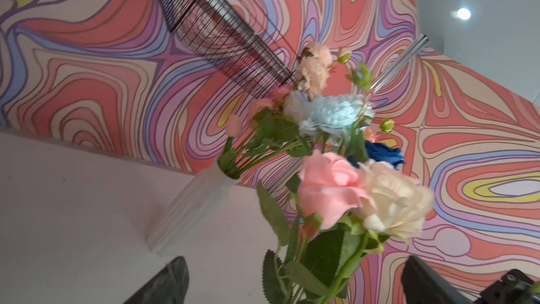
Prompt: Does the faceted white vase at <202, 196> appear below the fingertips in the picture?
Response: no

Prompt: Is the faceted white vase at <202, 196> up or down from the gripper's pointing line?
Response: down

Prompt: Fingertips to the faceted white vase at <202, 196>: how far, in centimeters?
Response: 39.2

